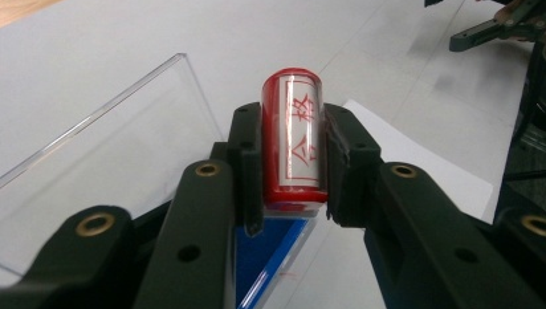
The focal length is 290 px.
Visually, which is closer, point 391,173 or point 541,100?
point 391,173

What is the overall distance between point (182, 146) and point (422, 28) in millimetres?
350

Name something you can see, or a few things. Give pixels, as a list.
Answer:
- clear lid [102,155]

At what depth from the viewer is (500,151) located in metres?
0.28

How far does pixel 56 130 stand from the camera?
237 millimetres

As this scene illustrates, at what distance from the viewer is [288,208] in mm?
101

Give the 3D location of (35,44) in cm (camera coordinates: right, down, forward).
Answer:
(-24.3, -11.3, 28.8)

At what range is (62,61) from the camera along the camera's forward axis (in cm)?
27.9

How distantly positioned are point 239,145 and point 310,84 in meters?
0.04

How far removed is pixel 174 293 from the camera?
45mm

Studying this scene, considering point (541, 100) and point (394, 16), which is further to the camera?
point (541, 100)

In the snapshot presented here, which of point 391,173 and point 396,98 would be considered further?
point 396,98

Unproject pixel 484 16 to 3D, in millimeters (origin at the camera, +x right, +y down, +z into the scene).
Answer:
(311, -203, 423)

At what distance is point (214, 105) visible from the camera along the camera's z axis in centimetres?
26.8

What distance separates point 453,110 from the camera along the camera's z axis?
30.3cm

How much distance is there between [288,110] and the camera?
10.1 cm

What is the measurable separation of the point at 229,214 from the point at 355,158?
40mm

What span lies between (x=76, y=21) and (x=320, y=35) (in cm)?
27.8
